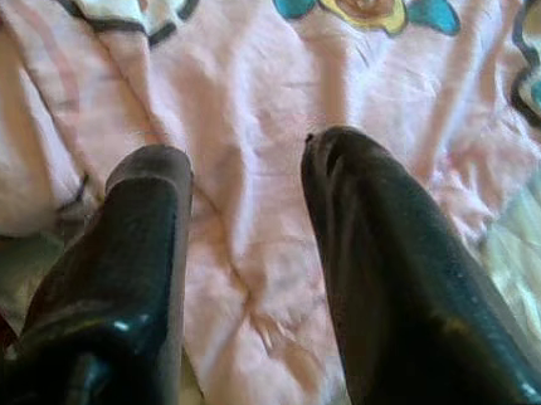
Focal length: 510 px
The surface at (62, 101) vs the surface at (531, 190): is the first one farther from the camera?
no
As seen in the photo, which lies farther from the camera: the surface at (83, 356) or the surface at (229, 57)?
the surface at (229, 57)
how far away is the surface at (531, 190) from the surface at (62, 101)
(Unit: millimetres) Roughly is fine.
316 millimeters
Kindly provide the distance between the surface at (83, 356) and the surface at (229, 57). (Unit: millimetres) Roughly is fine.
295 millimeters
